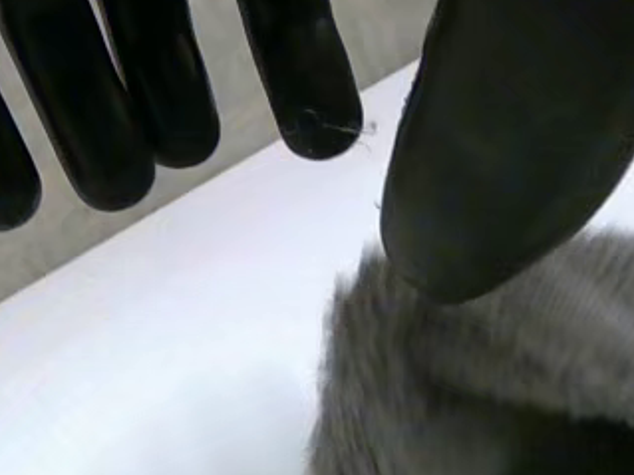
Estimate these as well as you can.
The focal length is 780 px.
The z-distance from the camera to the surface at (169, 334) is 17.9in.
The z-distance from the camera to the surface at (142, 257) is 22.1in.
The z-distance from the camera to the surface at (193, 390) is 15.8in.
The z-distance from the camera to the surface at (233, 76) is 24.9in.
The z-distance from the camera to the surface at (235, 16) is 24.4in.
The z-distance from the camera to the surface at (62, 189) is 23.9in.
